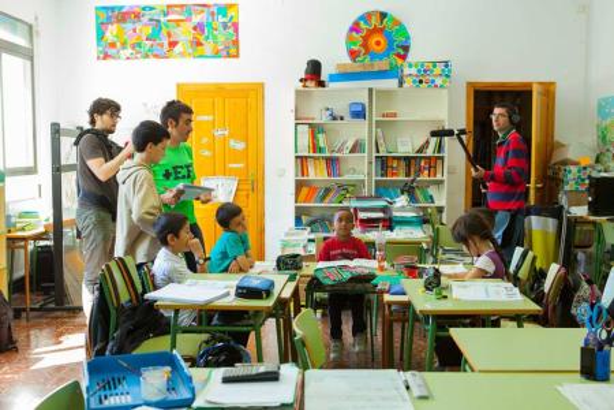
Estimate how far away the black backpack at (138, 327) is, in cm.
340.4
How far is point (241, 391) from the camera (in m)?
1.94
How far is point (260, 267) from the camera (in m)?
4.51
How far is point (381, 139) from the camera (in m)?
7.56
